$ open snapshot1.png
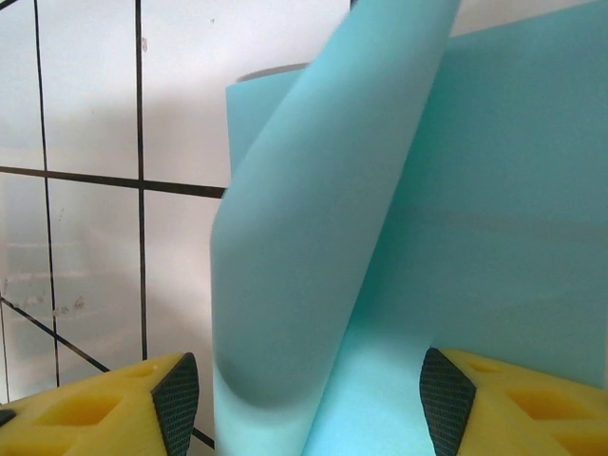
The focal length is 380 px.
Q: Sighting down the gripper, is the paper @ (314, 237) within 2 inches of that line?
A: Yes
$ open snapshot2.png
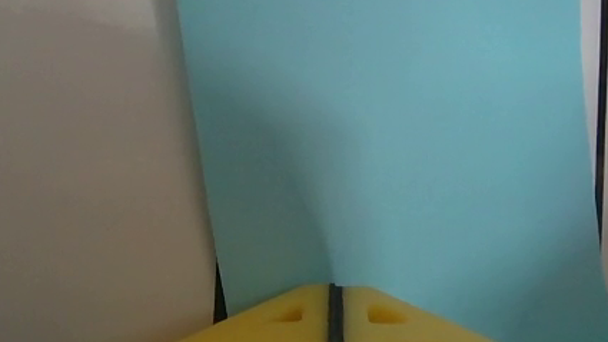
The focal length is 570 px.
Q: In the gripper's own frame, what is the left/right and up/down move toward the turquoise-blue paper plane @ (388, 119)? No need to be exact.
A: 0 inches to the right and 1 inch up
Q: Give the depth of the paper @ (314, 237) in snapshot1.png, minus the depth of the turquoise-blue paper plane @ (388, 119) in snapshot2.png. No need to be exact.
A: -1 inch
